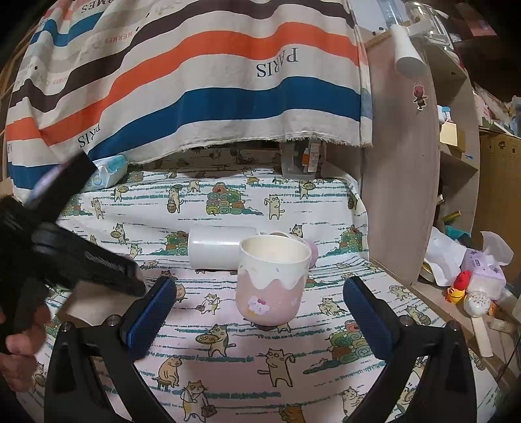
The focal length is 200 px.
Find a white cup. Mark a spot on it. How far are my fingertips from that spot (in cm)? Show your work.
Where the fingertips would meet: pixel (262, 274), depth ~ 12.9 cm
White cup: pixel (221, 249), depth ~ 31.1 cm
Ahead = object depth - fingertip depth = 31.1 - 12.9 = 18.2 cm
Right of the fingertips ~ -6.3 cm
Down from the fingertips ~ 1.0 cm
Distance = sqrt(ahead**2 + right**2 + down**2) = sqrt(18.2**2 + (-6.3)**2 + 1.0**2) = 19.3 cm
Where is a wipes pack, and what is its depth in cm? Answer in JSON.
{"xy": [107, 172], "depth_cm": 32.9}
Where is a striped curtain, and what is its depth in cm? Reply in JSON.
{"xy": [195, 81], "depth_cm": 28.6}
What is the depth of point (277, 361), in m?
0.166
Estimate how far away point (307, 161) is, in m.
0.376
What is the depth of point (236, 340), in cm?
19.3
